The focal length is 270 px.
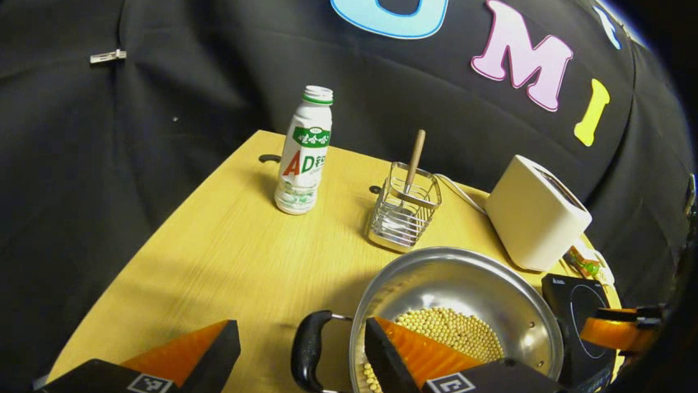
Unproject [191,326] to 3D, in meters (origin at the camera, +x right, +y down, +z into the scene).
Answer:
(-0.137, 0.136, 0.181)

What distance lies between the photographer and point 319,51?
550 mm

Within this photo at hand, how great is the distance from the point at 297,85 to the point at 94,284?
82.6 centimetres

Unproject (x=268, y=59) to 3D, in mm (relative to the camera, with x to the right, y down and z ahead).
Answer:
(-177, -377, 534)

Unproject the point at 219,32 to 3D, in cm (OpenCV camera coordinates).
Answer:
(-28.5, -45.9, 46.4)

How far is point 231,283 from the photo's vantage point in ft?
0.793

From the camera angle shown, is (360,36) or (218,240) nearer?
(218,240)

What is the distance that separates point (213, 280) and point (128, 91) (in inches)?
23.40

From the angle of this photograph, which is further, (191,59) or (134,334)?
(191,59)

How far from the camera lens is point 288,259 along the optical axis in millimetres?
299

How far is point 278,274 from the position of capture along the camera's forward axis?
27.4 centimetres

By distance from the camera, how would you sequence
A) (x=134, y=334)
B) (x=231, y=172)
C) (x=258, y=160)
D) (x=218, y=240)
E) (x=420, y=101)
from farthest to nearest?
1. (x=420, y=101)
2. (x=258, y=160)
3. (x=231, y=172)
4. (x=218, y=240)
5. (x=134, y=334)

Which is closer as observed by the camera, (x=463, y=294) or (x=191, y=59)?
(x=463, y=294)

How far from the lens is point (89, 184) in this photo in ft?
1.276

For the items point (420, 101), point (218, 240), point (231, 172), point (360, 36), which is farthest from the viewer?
point (420, 101)

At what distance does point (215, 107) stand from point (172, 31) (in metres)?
0.275

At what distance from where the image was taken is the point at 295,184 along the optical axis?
341mm

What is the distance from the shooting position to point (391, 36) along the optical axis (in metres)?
0.538

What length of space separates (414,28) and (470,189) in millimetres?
482

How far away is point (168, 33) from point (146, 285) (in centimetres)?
65.2

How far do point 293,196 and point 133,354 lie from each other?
11.52 inches

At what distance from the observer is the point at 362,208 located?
43.9cm

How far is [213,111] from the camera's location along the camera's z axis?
0.582 m
